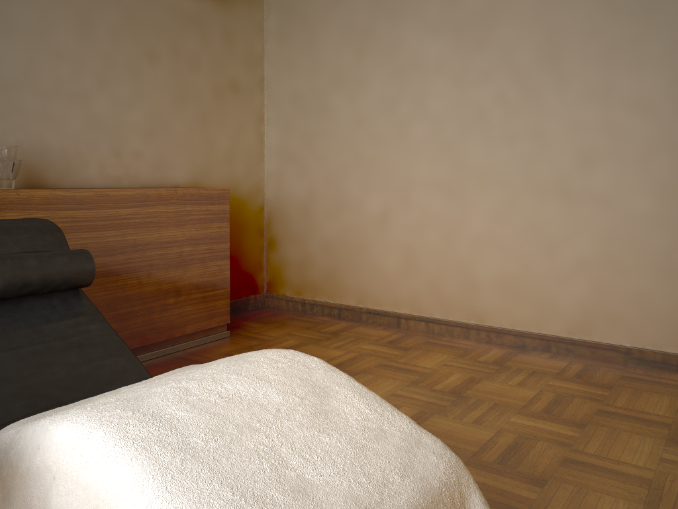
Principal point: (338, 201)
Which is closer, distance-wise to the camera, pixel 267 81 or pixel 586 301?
pixel 586 301

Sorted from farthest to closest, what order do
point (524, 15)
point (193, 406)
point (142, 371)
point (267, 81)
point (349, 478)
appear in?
1. point (267, 81)
2. point (524, 15)
3. point (142, 371)
4. point (193, 406)
5. point (349, 478)

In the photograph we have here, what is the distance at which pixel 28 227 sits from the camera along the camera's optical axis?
1990 mm

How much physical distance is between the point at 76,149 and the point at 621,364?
10.1 feet

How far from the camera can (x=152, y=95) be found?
3.56m

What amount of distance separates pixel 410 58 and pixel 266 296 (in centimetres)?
203

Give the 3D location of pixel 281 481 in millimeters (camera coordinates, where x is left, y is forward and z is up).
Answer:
(95, 974, -465)

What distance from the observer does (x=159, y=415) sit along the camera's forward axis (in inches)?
41.5

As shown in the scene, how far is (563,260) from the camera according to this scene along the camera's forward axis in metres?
3.16

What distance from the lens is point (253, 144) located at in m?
4.29

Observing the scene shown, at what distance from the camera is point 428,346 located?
10.9 ft

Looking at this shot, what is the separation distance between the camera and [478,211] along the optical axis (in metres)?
3.43

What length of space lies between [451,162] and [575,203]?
2.47 ft

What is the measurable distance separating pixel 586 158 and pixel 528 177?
0.32 m

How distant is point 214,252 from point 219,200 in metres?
0.31

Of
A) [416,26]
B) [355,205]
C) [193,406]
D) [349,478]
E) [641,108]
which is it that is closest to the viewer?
[349,478]

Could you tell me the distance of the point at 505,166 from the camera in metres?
3.33

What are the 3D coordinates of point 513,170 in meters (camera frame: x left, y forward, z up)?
(-0.98, 3.30, 0.18)

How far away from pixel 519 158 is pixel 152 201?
2.01 metres

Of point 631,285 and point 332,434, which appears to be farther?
point 631,285

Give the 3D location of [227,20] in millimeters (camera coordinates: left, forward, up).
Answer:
(772, 4049, 1256)

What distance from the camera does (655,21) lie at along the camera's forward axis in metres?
2.88

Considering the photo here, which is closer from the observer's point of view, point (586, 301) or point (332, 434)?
point (332, 434)
